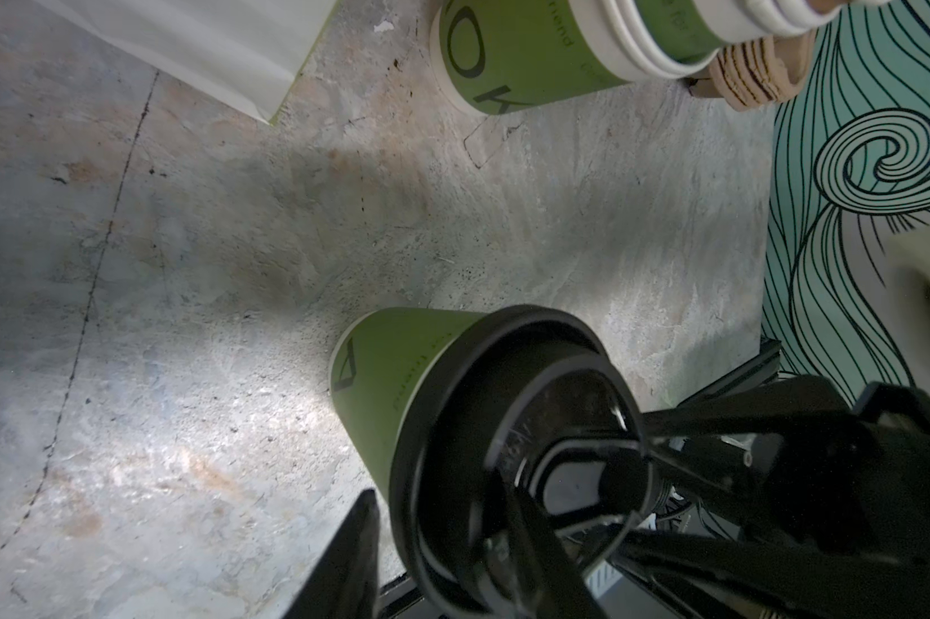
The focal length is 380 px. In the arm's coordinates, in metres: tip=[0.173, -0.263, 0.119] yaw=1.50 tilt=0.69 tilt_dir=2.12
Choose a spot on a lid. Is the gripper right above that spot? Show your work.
Lid: at (490, 411)
Spot straight below the gripper: (439, 503)
Gap right in the image ≈ 0.012 m
Gap up in the image ≈ 0.021 m
Image right, in the arm's axes = (cos(yaw), sin(yaw)) = (cos(1.50), sin(1.50)) = (0.071, 0.997)
Image up, in the arm's axes = (-sin(yaw), cos(yaw)) = (-0.997, 0.071)
Move = gap right * image right + gap up * image up = 0.012 * (0.071, 0.997) + 0.021 * (-0.997, 0.071) = (-0.020, 0.013) m
New position = tip + move = (0.173, -0.263) + (-0.020, 0.013) = (0.153, -0.250) m
Length of the move = sqrt((-0.020)^2 + 0.013^2) = 0.024 m
Lined up (within 0.02 m)? 0.024 >= 0.02, so no
